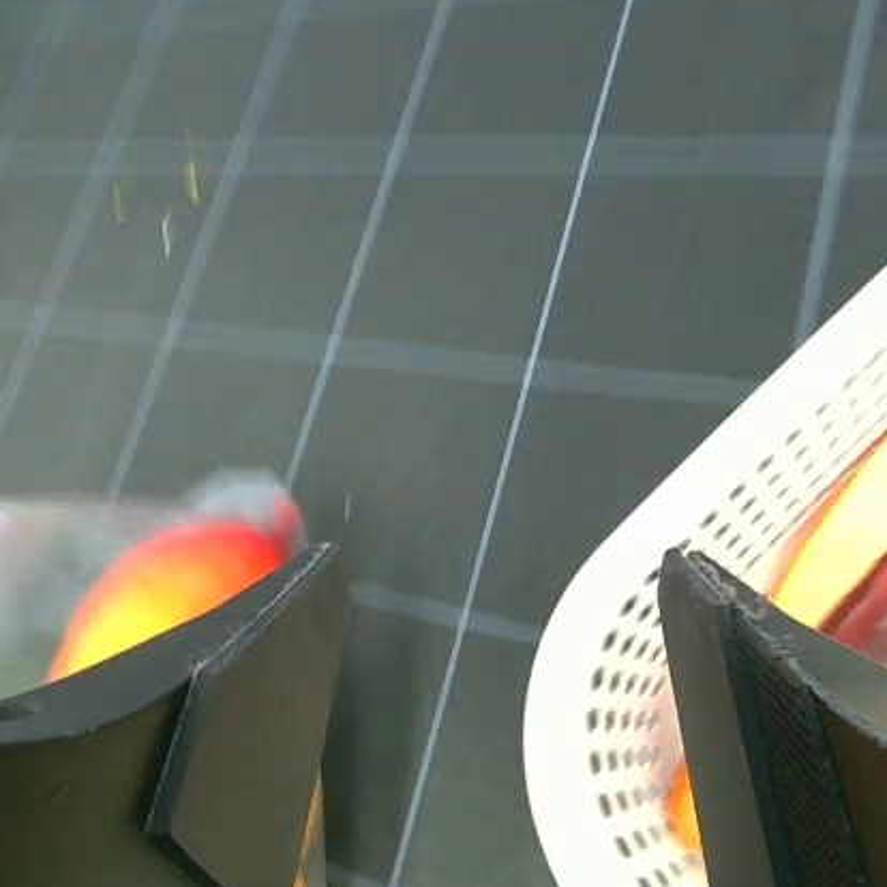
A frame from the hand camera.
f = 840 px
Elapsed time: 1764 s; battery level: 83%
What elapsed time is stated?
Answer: The stated elapsed time is 1764 s.
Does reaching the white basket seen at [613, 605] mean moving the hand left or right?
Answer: Right.
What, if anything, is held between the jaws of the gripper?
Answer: Nothing is visible between the gripper's jaws, which are open.
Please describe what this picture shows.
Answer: Two dark gripper jaws are open above a dark grey surface marked with pale lines, with a blurry red and yellow object at the left and a white perforated container holding orange, yellow and red items at the right.
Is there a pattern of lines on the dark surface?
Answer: Yes, there is.
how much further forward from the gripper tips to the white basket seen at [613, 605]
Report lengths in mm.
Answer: 39 millimetres in the pointing direction.
